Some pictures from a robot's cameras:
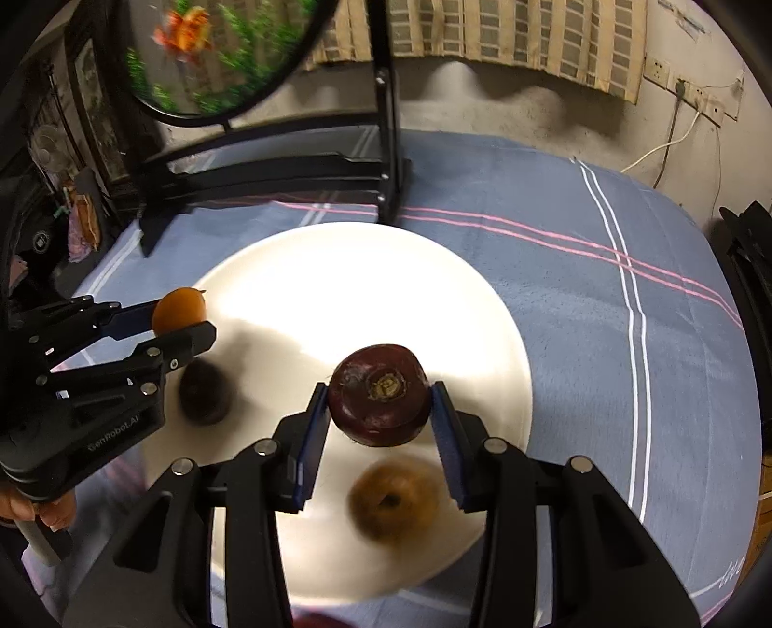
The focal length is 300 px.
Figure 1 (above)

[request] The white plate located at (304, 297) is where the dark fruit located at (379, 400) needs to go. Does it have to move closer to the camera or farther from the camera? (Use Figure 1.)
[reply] farther
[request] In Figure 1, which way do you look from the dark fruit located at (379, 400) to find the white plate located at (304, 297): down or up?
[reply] up
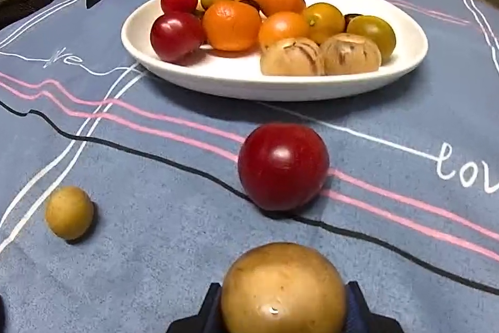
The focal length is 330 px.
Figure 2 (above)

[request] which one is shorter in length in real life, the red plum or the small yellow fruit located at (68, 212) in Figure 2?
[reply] the small yellow fruit
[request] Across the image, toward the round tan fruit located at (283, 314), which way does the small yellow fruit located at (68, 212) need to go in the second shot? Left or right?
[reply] right
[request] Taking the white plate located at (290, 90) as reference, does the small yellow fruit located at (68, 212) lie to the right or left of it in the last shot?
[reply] left
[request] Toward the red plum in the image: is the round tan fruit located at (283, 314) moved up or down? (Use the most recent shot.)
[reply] up
